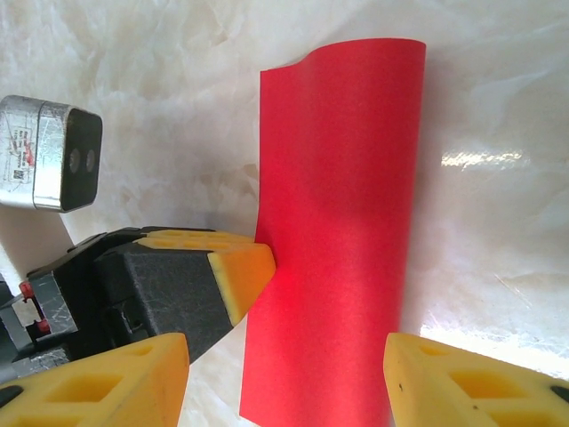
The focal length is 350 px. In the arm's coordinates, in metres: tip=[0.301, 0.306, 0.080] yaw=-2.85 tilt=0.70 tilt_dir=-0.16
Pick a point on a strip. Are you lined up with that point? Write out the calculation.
Strip: pixel (338, 222)
Going straight down, the gripper lands at: (362, 295)
Error right in the picture ≈ -0.009 m
Error up in the picture ≈ 0.027 m
Picture right, in the arm's axes = (cos(yaw), sin(yaw)) = (cos(-2.85), sin(-2.85)) = (-0.958, -0.287)
Picture up, in the arm's axes = (-sin(yaw), cos(yaw)) = (0.287, -0.958)
Move = error right × picture right + error up × picture up = -0.009 × (-0.958, -0.287) + 0.027 × (0.287, -0.958) = (0.016, -0.023) m
New position = tip + move = (0.301, 0.306) + (0.016, -0.023) = (0.317, 0.283) m
Length of the move = √(0.016² + (-0.023)²) = 0.028 m
Lined up (within 0.02 m)? 0.028 ≥ 0.02, so no
